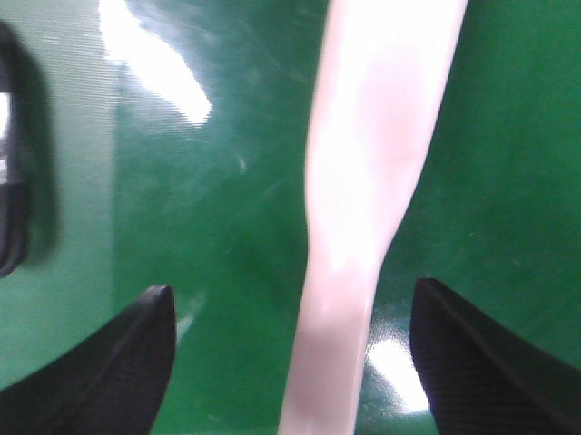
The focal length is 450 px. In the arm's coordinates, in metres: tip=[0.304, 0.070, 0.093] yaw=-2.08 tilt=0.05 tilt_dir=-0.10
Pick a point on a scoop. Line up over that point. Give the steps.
Scoop: pixel (388, 49)
Where the gripper would land: (295, 208)
Offset right in the picture ≈ 0.026 m
Offset up in the picture ≈ 0.068 m
Picture right, in the arm's axes = (cos(yaw), sin(yaw)) = (cos(-2.08), sin(-2.08)) = (-0.487, -0.873)
Picture up, in the arm's axes = (-sin(yaw), cos(yaw)) = (0.873, -0.487)
Move = offset right × picture right + offset up × picture up = 0.026 × (-0.487, -0.873) + 0.068 × (0.873, -0.487) = (0.047, -0.056) m
Goal = tip + move = (0.304, 0.070) + (0.047, -0.056) = (0.351, 0.014) m
Length of the move = √(0.047² + (-0.056)²) = 0.073 m
Lined up before moving (within 0.02 m)? 0.073 ≥ 0.02, so no
